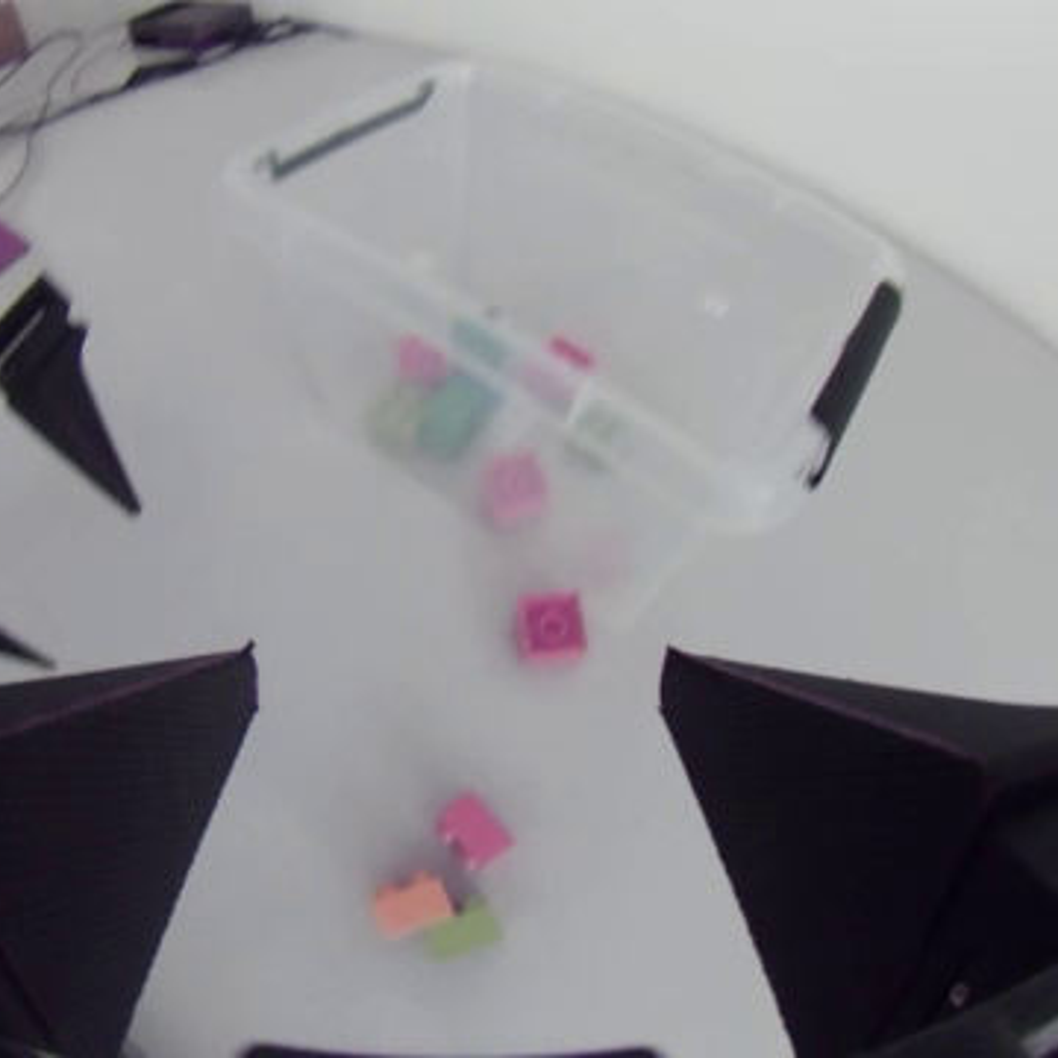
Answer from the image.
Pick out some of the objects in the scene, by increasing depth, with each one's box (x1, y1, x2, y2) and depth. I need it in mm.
- teal toy block: [450, 317, 511, 373]; 221 mm
- green toy block: [423, 896, 503, 961]; 240 mm
- pink toy block: [373, 873, 456, 940]; 245 mm
- pink toy block: [435, 794, 514, 870]; 265 mm
- pink toy block: [397, 338, 450, 388]; 279 mm
- teal toy block: [414, 370, 500, 461]; 281 mm
- pink toy block: [482, 453, 547, 526]; 305 mm
- pink toy block: [517, 594, 588, 664]; 330 mm
- green toy block: [367, 382, 426, 453]; 353 mm
- clear plastic bin: [226, 62, 902, 623]; 411 mm

